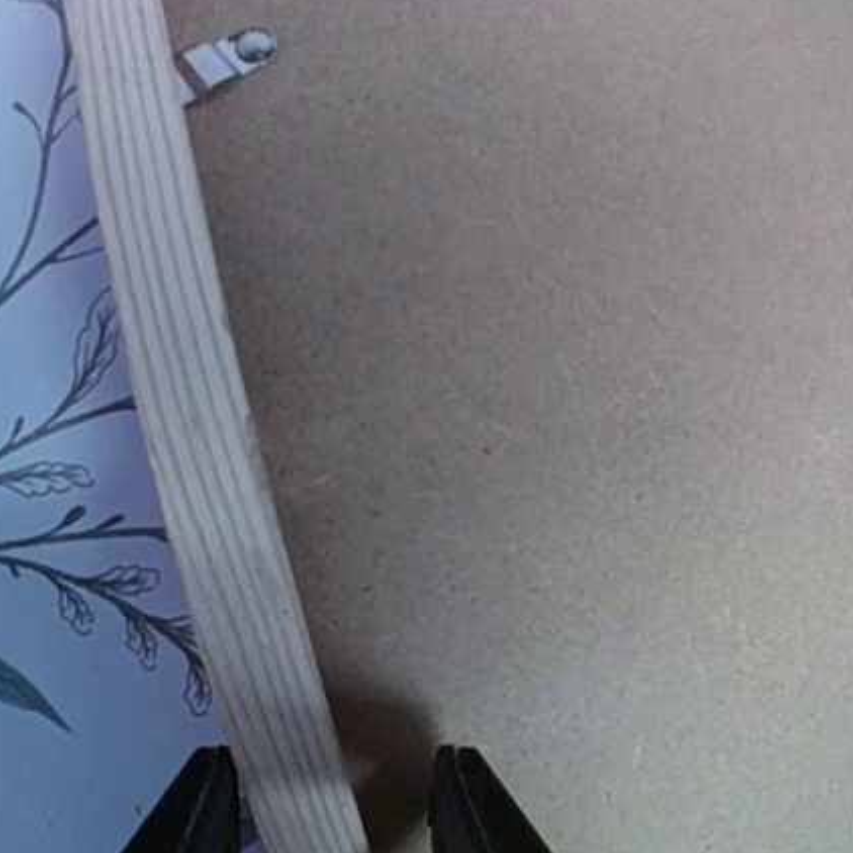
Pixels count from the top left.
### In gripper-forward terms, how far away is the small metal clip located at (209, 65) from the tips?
Looks like 55 mm.

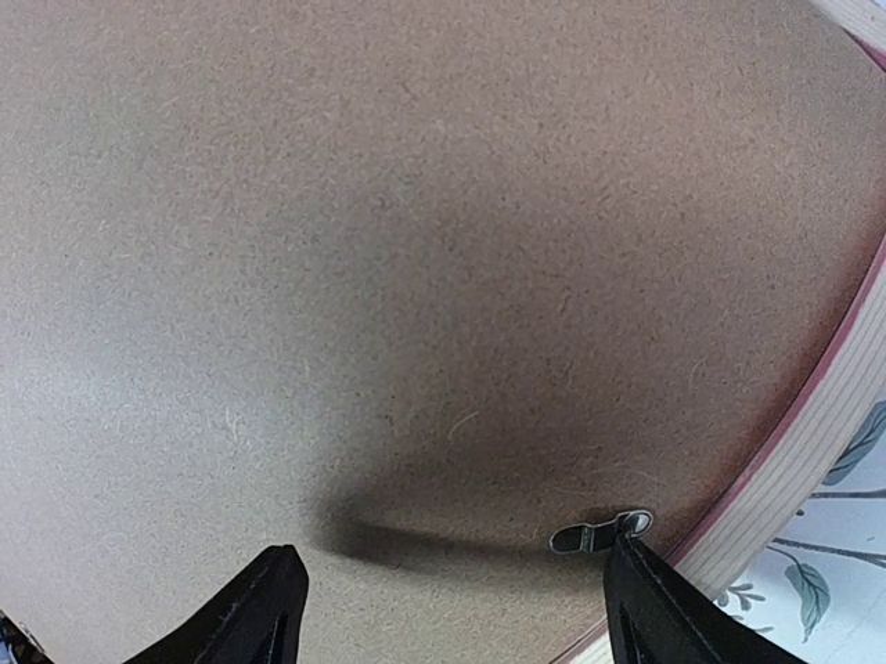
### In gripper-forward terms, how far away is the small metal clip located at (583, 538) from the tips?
Looks like 6 mm.

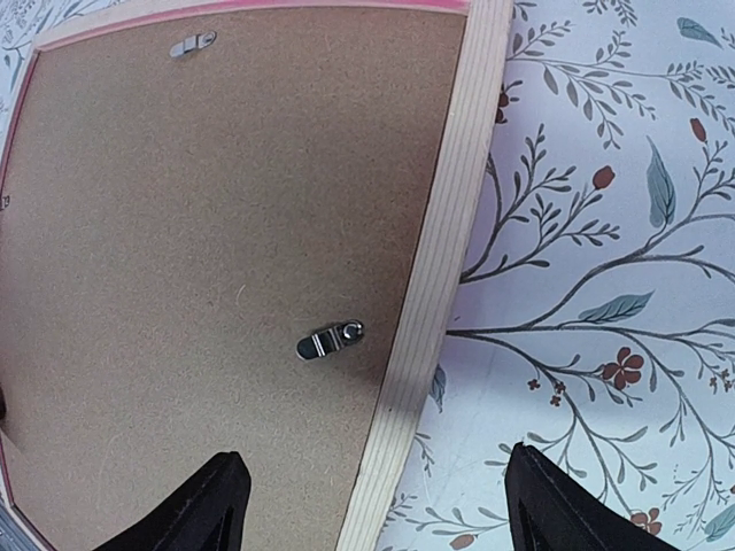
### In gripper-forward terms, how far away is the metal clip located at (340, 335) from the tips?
Looks like 47 mm.

